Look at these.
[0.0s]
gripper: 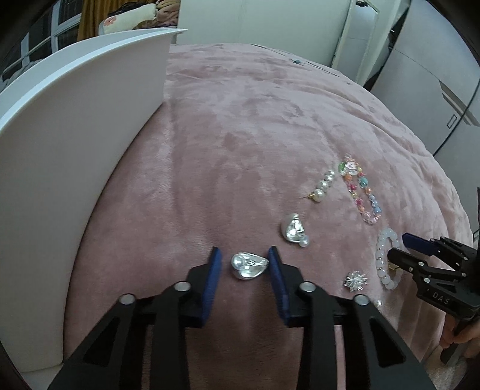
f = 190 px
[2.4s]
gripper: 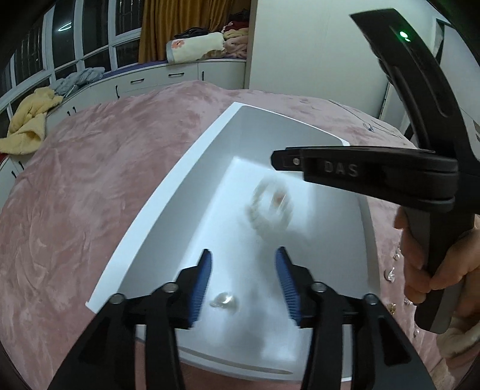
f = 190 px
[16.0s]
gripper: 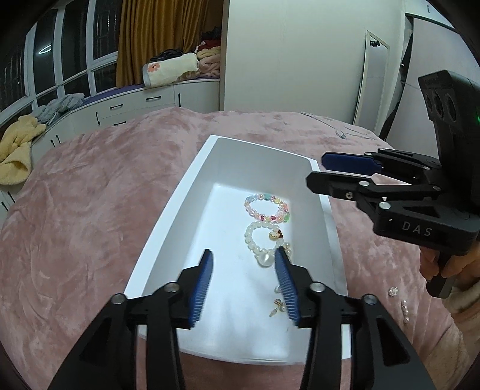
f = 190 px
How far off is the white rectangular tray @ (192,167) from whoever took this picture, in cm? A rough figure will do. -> About 22 cm.
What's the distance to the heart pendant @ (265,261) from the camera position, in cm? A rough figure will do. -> About 26 cm.
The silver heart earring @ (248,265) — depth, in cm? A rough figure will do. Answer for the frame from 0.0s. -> About 11 cm.
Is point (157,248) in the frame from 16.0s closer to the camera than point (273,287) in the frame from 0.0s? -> No.
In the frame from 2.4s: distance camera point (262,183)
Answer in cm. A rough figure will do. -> About 29 cm.
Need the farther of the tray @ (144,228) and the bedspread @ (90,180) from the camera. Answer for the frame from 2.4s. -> The bedspread.
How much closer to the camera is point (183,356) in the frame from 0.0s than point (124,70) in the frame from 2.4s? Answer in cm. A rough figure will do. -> 104 cm.
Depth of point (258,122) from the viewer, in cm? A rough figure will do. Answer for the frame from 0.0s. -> About 20 cm.
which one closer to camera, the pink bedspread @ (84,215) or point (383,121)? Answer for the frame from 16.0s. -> The pink bedspread @ (84,215).
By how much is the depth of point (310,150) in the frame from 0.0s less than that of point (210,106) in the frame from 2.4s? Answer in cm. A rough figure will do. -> 23 cm.
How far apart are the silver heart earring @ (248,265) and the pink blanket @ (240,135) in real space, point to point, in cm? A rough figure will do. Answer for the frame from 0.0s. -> About 13 cm.
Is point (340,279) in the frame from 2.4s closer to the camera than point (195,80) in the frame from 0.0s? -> Yes.
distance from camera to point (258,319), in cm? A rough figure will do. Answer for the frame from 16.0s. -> About 20 cm.
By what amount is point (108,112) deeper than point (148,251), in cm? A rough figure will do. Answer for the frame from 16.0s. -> About 100 cm.
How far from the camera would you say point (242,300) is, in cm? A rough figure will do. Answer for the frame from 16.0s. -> About 21 cm.
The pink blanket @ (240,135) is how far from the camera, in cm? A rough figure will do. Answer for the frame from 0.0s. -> About 18 cm.
